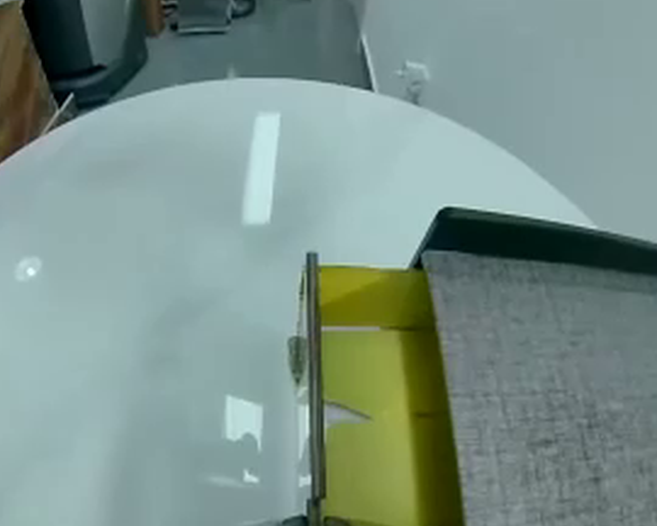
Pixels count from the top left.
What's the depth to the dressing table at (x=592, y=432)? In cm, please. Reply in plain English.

The dressing table at (x=592, y=432) sits about 9.9 centimeters away.

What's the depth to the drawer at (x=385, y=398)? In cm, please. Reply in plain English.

The drawer at (x=385, y=398) sits about 15.3 centimeters away.

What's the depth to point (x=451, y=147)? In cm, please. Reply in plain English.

Point (x=451, y=147) sits about 28.5 centimeters away.

